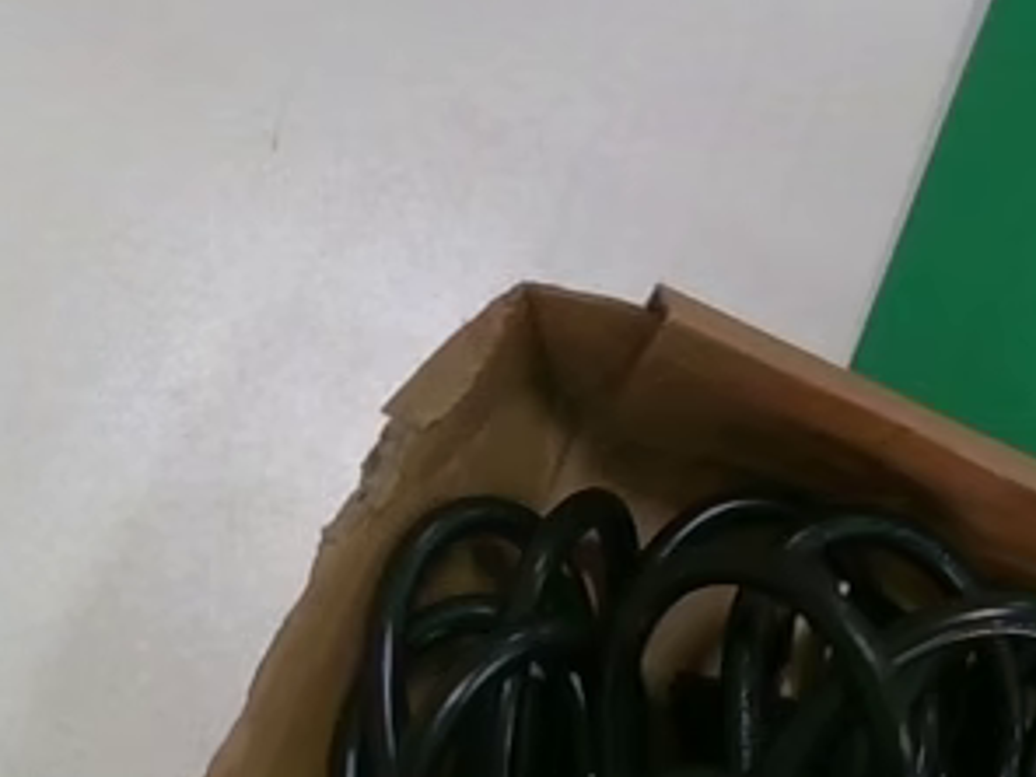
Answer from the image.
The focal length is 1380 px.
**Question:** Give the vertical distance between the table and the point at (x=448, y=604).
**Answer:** 3.2 cm

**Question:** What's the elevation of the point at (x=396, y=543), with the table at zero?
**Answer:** 3.4 cm

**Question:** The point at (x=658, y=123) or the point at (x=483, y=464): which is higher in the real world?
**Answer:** the point at (x=483, y=464)

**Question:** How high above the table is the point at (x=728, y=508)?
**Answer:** 2.7 cm

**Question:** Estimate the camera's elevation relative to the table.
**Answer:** 25.7 cm

